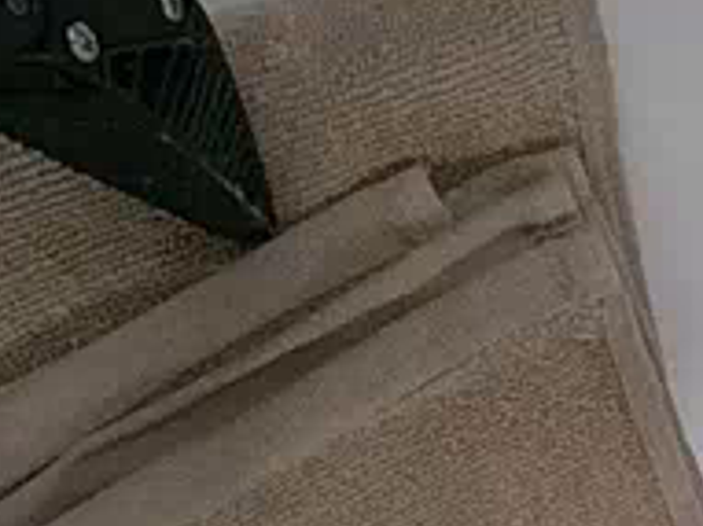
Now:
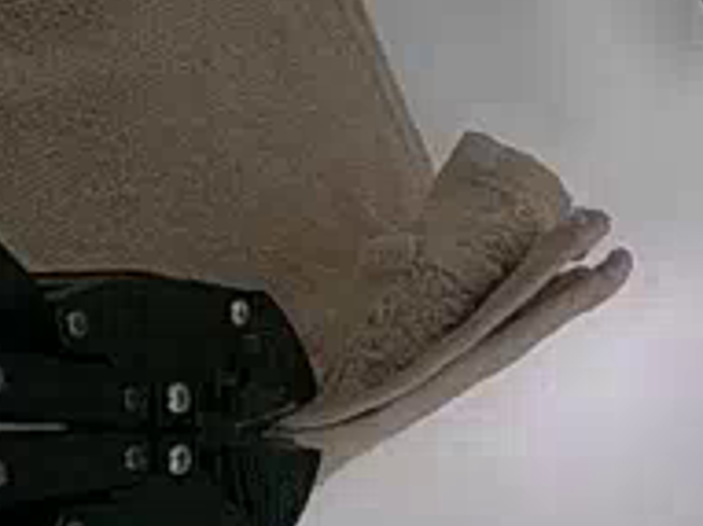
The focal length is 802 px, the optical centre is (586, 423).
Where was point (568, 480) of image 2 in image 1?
out of view
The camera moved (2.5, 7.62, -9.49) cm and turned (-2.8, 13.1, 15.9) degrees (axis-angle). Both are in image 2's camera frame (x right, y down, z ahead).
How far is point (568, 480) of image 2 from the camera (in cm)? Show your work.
Match in image 1: out of view, so can't triangulate
Depth ≈ 44.9 cm
